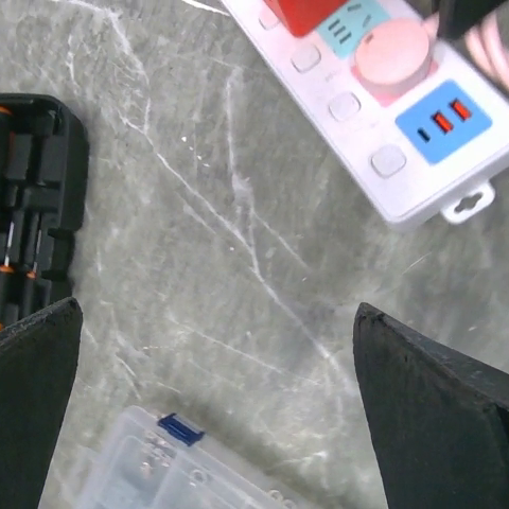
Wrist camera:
**Question:** Would moving the gripper leftward in the image take it from the white power strip toward the red cube adapter?
**Answer:** Yes

**Question:** Trimming the picture from its left side, which would disappear sooner: the red cube adapter or the white power strip?
**Answer:** The red cube adapter

